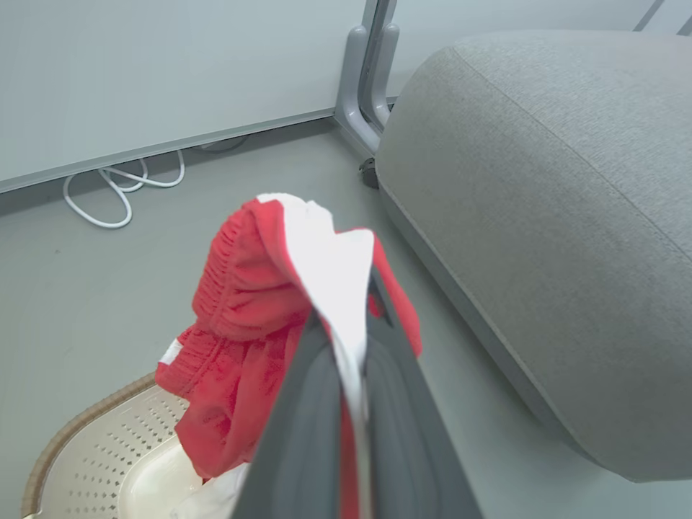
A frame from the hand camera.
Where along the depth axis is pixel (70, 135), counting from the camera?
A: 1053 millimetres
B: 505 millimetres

B

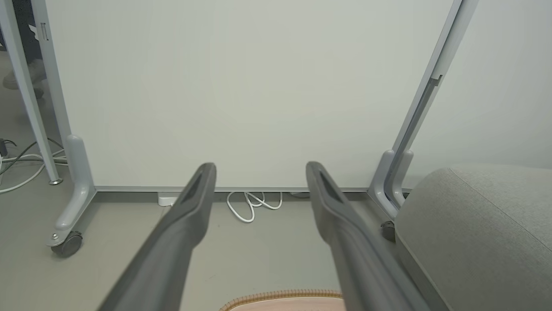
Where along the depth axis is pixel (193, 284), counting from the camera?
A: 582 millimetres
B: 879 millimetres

A

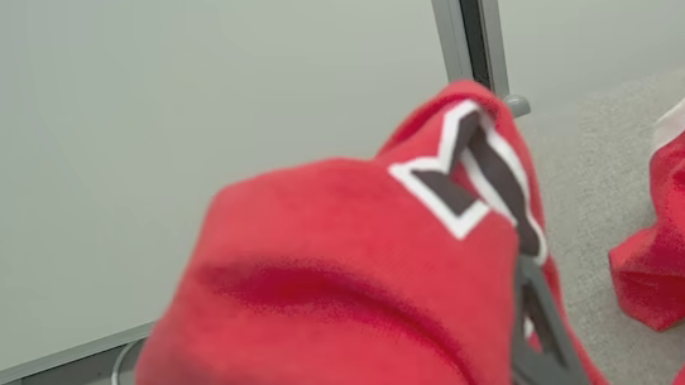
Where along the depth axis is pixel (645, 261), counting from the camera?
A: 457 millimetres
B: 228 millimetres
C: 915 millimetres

B

